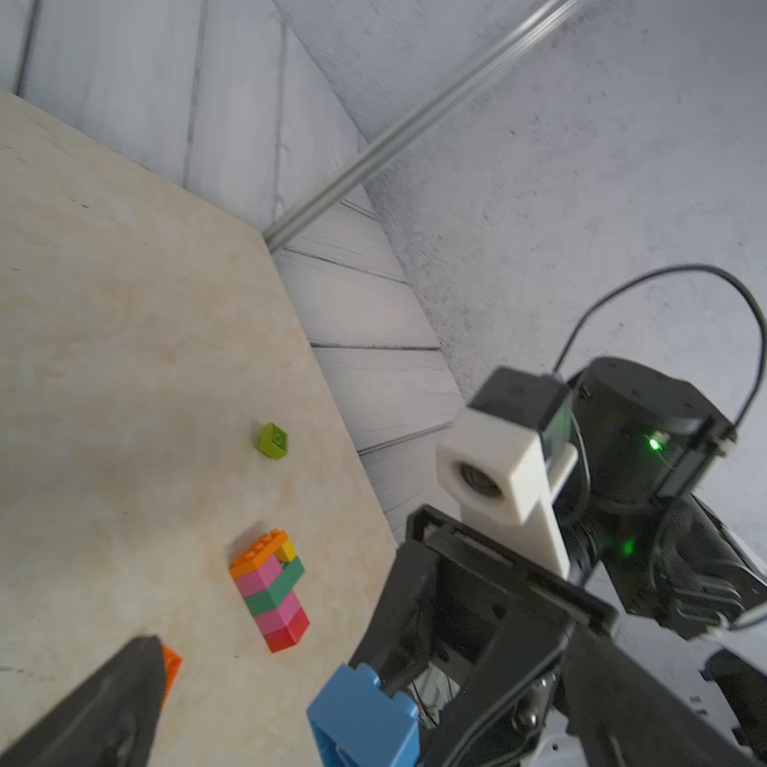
The blue brick sits 0.056 m from the gripper's fingertips.
